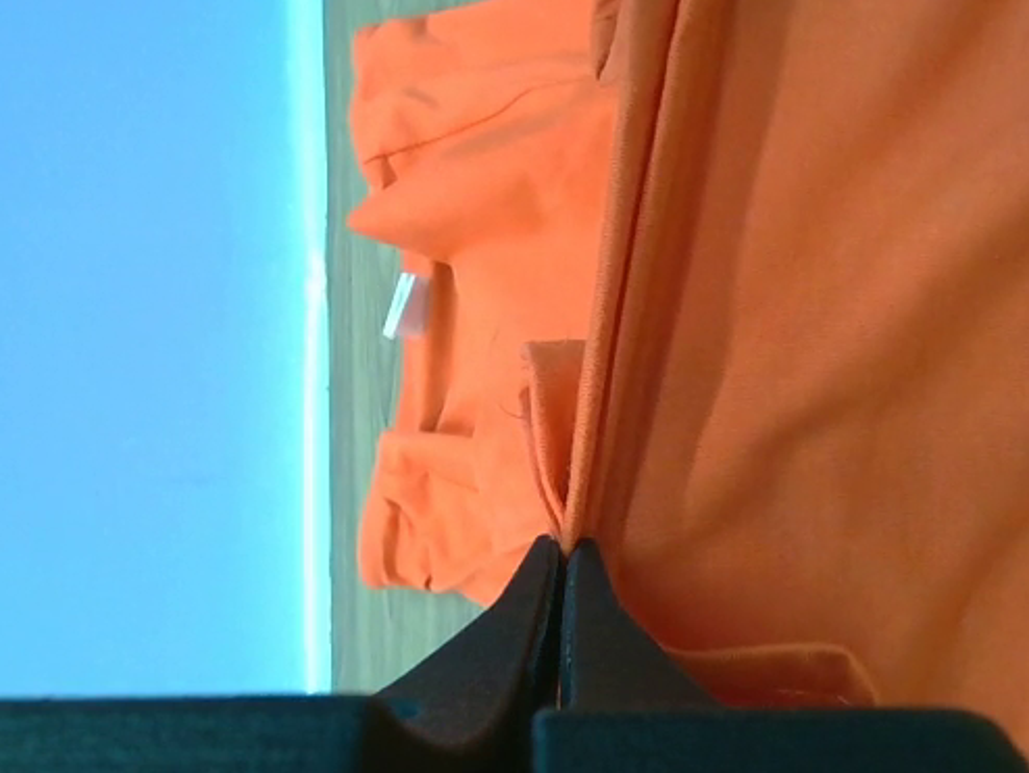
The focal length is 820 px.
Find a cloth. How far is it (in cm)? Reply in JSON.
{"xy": [482, 115], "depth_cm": 28.4}
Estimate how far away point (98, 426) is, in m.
0.417
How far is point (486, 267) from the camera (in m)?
0.303
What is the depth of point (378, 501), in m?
0.352
